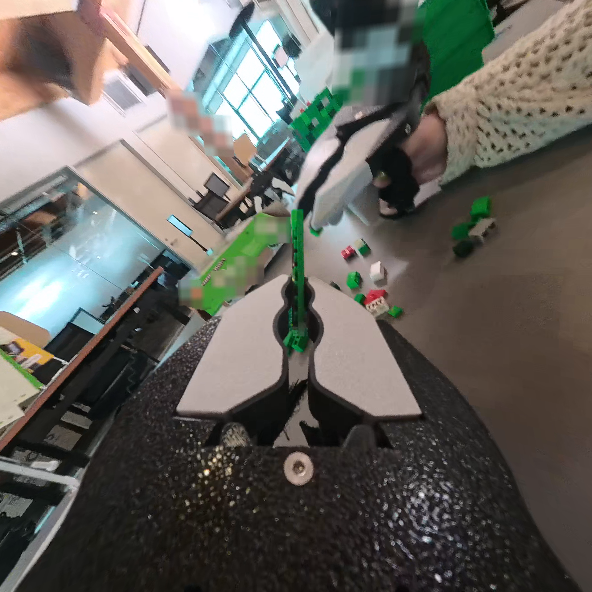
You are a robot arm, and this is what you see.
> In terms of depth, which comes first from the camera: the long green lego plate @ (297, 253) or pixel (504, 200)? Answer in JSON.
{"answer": "long green lego plate @ (297, 253)"}
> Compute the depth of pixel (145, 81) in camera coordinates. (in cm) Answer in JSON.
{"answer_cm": 401}
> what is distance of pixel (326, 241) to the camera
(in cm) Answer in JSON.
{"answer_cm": 38}
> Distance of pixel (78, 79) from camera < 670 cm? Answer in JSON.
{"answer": true}
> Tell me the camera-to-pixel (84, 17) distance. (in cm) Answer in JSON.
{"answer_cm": 268}
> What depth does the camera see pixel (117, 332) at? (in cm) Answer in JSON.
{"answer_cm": 149}
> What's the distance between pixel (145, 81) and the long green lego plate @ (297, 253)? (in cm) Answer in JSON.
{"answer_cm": 574}
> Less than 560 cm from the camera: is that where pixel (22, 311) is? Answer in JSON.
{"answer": true}
